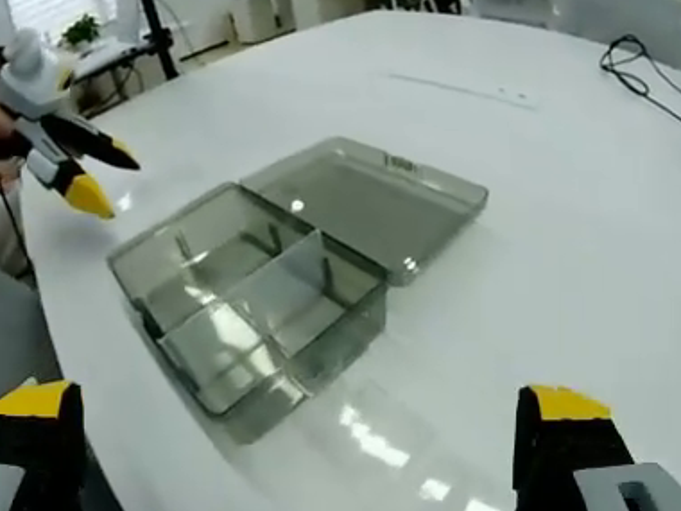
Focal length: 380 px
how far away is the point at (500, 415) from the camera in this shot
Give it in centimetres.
Looks like 17.8 centimetres.
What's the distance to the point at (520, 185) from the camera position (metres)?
The depth is 0.314 metres.
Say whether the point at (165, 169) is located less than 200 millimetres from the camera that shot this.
No.
